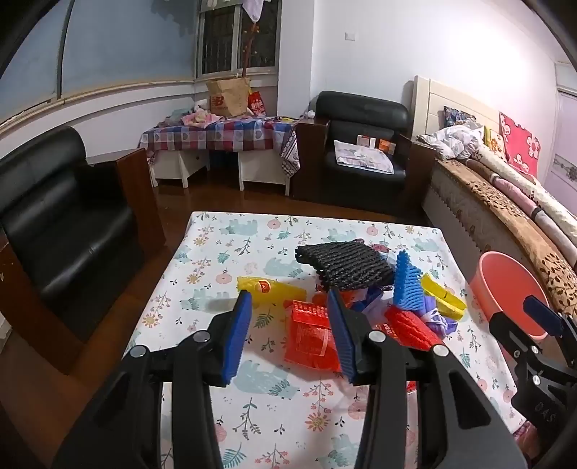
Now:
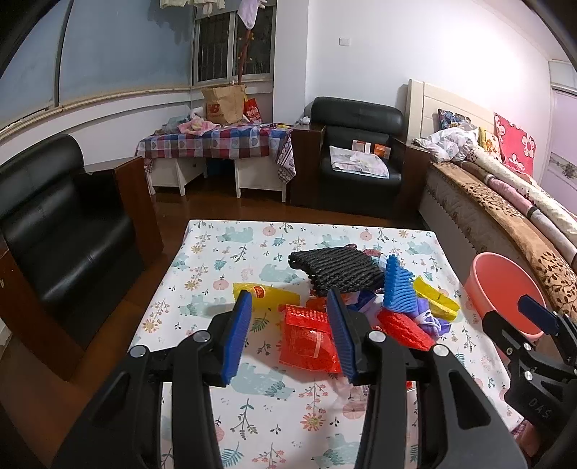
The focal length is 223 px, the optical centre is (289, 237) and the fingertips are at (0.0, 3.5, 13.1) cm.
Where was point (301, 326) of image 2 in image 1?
[307, 323]
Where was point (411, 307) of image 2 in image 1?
[419, 305]
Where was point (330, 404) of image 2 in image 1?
[335, 404]
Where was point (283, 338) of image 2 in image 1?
[289, 335]
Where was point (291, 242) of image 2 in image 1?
[296, 235]
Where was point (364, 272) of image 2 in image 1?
[373, 268]
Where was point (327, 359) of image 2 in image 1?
[334, 357]
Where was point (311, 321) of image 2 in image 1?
[318, 318]
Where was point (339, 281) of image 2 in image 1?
[349, 277]
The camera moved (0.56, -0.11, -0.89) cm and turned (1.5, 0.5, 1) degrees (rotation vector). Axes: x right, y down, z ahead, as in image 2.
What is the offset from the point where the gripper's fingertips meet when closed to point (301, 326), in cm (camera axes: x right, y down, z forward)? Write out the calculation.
In image 1: (307, 323)
Lens distortion: small
Without the rotation = (307, 323) rotated by (-1.5, -0.5, -1) degrees = (307, 329)
Disparity in x = 307 - 301 = 6 px, too small to triangulate
Estimated depth ~ 19.2 cm
Right of the camera ~ 1.1 cm
Down from the camera ~ 8.1 cm
From the fingertips = (right, down, depth) - fingertips = (1.1, 8.1, 19.2) - (0.0, 3.5, 13.1) = (1.1, 4.6, 6.1) cm
If I closed now, would that point be between the fingertips? no
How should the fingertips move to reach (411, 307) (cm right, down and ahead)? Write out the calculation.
In image 1: (419, 305)
Lens distortion: too large to triangulate
Estimated depth ~ 23.3 cm
Right of the camera ~ 15.0 cm
Down from the camera ~ 8.5 cm
From the fingertips = (right, down, depth) - fingertips = (15.0, 8.5, 23.3) - (0.0, 3.5, 13.1) = (15.0, 5.0, 10.2) cm
If I closed now, would that point be between the fingertips? no
